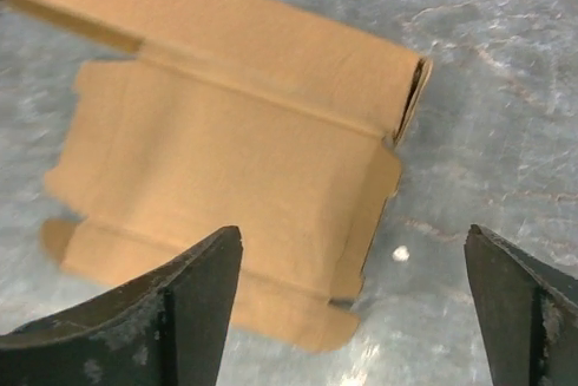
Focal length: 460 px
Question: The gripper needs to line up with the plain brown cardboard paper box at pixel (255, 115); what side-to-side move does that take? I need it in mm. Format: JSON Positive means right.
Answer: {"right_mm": -46}

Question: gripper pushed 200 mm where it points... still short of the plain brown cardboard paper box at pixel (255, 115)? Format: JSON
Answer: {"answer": false}

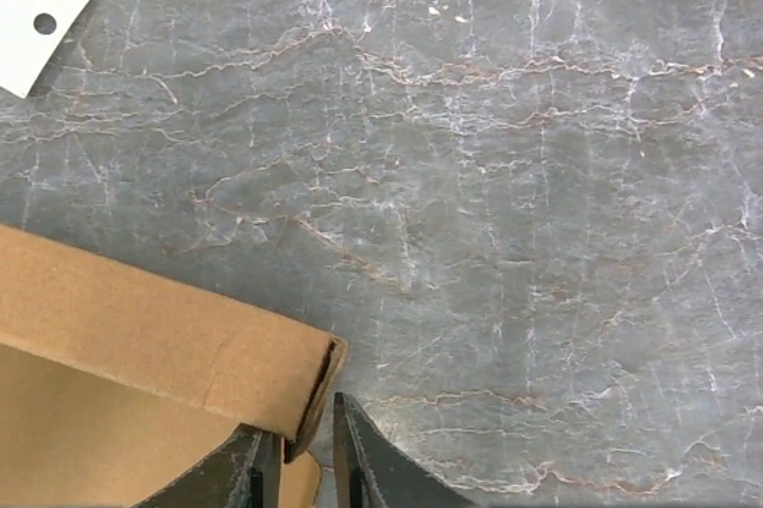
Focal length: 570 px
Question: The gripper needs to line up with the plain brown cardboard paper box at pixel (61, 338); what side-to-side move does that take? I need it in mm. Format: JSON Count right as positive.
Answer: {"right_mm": -51}

